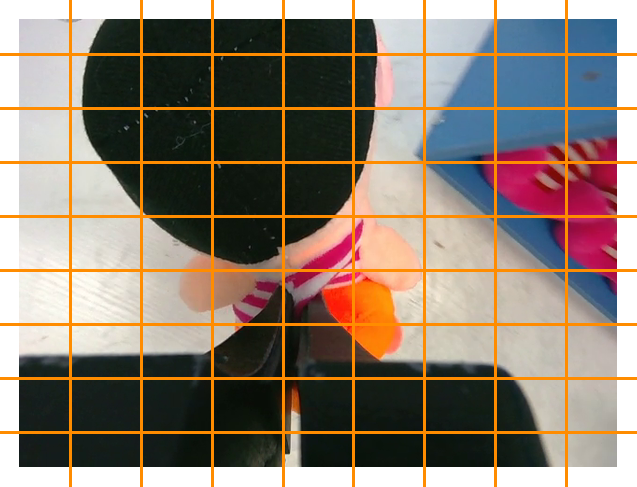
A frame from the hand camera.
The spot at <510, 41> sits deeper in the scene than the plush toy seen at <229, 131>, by 20.0 cm.
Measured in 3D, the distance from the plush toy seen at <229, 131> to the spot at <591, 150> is 31.9 cm.
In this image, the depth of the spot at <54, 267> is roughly 24.9 cm.
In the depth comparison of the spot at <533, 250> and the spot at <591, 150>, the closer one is the spot at <591, 150>.
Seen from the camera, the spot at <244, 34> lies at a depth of 8.8 cm.
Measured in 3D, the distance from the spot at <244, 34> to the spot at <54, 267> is 23.8 cm.
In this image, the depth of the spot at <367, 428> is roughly 3.0 cm.
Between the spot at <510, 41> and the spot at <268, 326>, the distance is 32.1 cm.
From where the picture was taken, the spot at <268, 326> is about 9.5 cm away.
